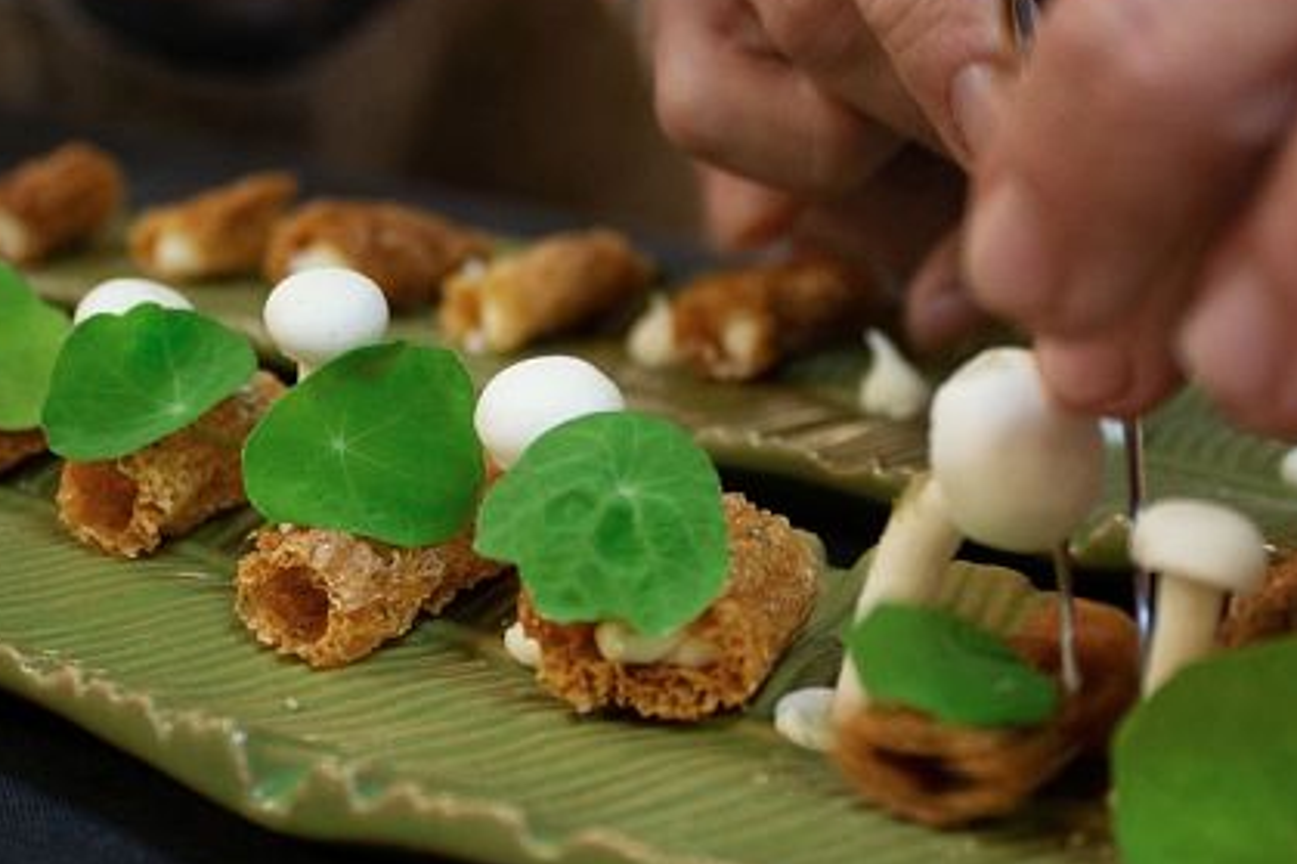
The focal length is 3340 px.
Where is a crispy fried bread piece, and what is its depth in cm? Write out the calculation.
Pixel: (995, 754)
Opposite edges: (868, 797), (1140, 651)
Span in the image = √((1140 − 868)² + (797 − 651)²) = 309 px
Real span ≈ 3.3 cm
Depth = focal length × real span / span in the image = 3340 × 3.3 / 309 = 35.7 cm
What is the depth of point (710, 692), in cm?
38.1
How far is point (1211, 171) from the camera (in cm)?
32.8
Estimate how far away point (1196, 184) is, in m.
0.329
